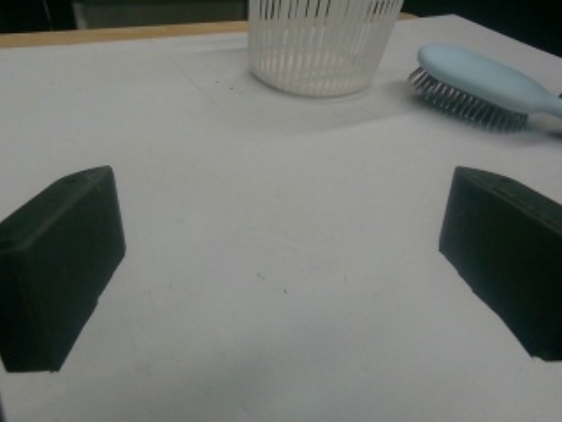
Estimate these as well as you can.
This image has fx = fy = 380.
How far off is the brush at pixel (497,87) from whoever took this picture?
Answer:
318 mm.
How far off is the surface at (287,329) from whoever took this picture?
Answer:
164 mm.
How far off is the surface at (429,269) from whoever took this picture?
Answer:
206 mm.
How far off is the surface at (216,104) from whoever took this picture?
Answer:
309 mm.
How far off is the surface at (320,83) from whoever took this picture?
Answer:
331 mm.
